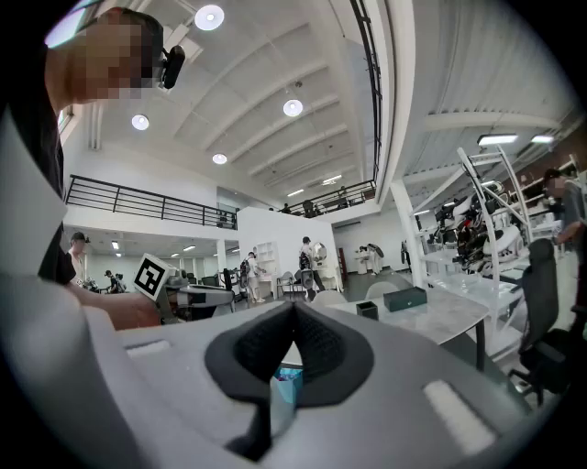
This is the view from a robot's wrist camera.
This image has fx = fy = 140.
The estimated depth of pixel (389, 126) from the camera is 144.8cm.
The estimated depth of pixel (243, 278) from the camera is 457.1cm.
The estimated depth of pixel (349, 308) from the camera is 93.5cm.
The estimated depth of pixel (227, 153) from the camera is 557.6cm.
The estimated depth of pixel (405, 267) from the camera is 481.5cm.
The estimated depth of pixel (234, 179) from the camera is 635.1cm.
